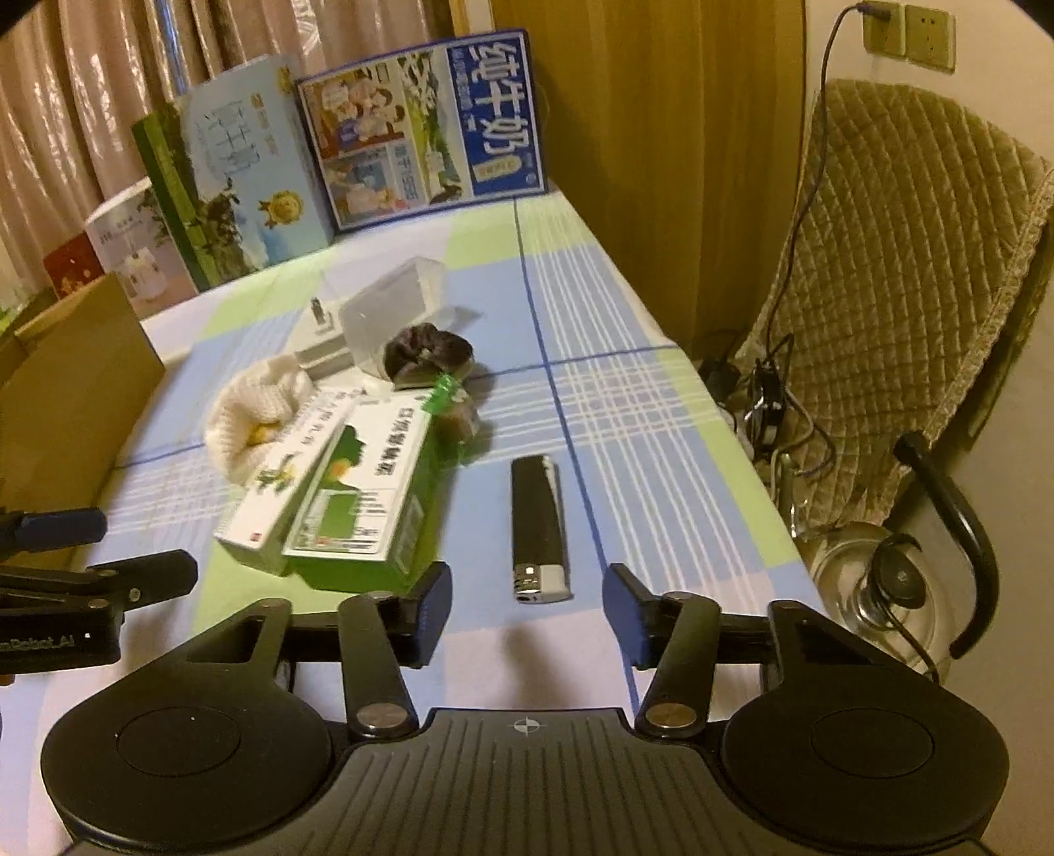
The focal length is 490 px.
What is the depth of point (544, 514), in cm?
23.6
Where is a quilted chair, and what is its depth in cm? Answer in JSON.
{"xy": [923, 264], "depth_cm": 41.7}
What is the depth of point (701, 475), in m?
0.249
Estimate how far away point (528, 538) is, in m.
0.228
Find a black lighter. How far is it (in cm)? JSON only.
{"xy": [537, 521], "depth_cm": 23.4}
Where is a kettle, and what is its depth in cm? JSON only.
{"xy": [877, 593], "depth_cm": 29.9}
